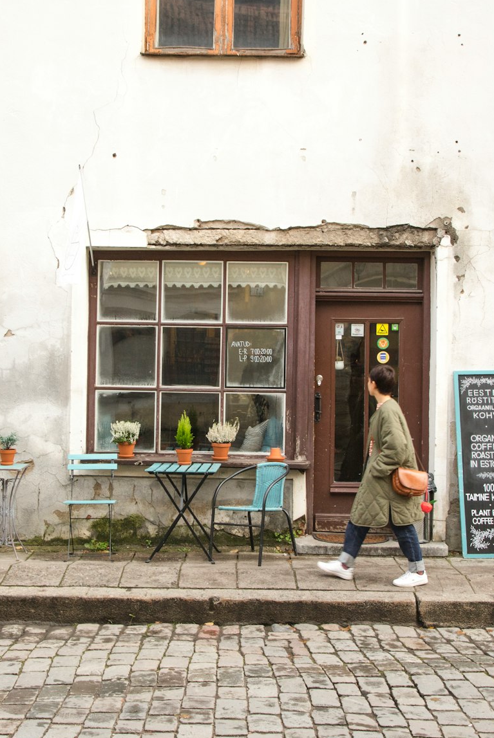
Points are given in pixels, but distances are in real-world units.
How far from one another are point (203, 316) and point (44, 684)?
12.0 ft

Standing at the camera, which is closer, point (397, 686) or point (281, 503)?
point (397, 686)

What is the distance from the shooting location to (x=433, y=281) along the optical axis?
7.67 m

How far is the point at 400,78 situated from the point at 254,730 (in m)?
5.35

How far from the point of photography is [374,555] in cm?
746

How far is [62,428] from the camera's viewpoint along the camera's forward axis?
7.71 m

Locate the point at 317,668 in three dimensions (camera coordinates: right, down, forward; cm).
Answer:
(41, 171, 532)

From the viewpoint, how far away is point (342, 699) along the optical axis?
4.86 meters

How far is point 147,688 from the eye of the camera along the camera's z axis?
4.98 metres

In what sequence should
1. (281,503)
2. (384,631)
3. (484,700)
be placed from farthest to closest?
(281,503) → (384,631) → (484,700)

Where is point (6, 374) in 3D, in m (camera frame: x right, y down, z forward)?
(-2.03, 0.05, 7.71)

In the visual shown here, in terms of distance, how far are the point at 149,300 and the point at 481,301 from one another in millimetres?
2817

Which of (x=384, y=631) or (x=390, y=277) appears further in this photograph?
(x=390, y=277)

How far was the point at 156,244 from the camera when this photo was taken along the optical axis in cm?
765

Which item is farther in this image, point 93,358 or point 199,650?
point 93,358

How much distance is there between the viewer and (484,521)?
7527 millimetres

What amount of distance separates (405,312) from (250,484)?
1.98 m

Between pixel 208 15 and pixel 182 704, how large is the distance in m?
5.65

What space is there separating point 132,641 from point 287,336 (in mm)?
3040

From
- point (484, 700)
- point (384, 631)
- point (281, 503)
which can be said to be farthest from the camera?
point (281, 503)

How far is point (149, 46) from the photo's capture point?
25.2ft

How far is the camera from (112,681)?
16.7 feet

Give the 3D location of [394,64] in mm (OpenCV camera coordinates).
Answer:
(1237, -2558, 7559)
